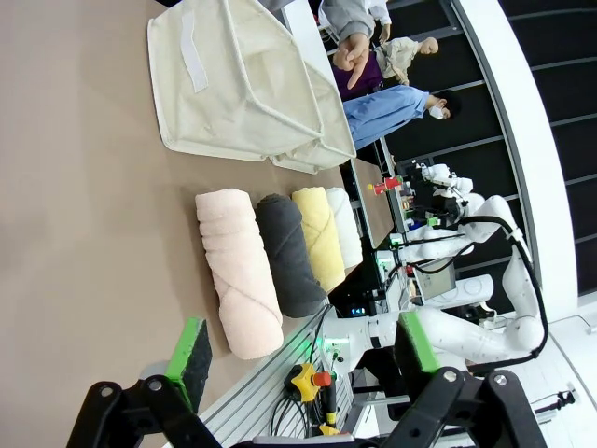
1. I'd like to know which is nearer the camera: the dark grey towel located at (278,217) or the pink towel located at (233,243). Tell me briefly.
The pink towel, it seems.
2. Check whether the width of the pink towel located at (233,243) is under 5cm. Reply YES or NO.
NO
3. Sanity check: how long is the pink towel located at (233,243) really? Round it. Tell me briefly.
Somewhere around 21cm.
